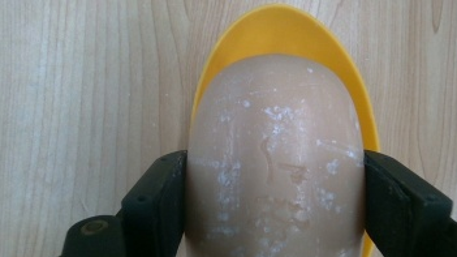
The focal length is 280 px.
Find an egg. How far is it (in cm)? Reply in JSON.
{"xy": [275, 185], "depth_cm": 7.6}
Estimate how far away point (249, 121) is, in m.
0.080
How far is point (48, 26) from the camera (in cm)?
15.8
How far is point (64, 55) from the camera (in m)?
0.158
